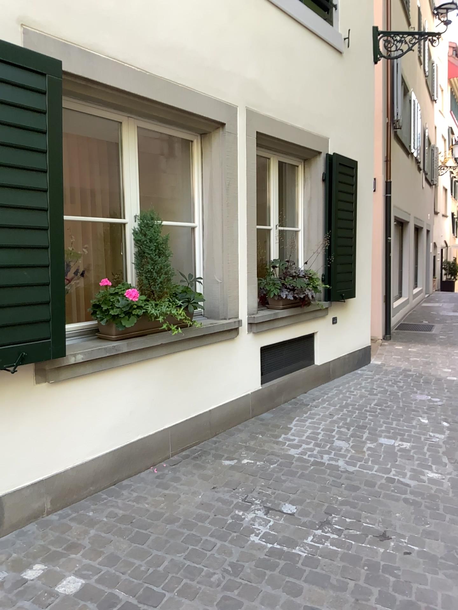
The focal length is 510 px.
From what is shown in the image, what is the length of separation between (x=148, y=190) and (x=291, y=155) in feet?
5.14

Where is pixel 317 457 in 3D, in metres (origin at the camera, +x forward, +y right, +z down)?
(3.57, 0.61, 1.08)

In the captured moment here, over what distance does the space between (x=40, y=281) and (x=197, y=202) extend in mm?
1756

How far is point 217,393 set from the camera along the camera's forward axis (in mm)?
4008

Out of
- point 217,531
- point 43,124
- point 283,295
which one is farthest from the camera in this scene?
point 283,295

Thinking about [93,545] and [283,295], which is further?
[283,295]

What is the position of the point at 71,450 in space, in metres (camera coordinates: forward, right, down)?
(2.90, -0.90, 0.84)

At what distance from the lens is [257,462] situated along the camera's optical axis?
346 cm

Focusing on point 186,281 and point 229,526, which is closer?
point 229,526

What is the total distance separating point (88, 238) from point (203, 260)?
105cm

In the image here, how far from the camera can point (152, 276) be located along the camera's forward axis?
342 centimetres

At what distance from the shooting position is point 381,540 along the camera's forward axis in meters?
2.61

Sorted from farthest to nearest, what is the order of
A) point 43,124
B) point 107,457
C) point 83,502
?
point 107,457 > point 83,502 > point 43,124

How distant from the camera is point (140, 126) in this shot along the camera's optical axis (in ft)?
11.5

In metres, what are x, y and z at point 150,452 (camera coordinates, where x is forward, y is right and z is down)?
(3.41, -0.53, 1.00)

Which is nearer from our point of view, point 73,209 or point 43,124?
point 43,124

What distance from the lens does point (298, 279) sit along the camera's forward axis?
196 inches

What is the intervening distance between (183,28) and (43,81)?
1.41 metres

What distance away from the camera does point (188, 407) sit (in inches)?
147

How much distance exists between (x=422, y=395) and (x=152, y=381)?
2851 mm

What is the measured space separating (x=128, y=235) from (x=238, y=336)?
4.25ft

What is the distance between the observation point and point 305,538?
2604mm

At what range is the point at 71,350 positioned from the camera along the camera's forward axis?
288 centimetres
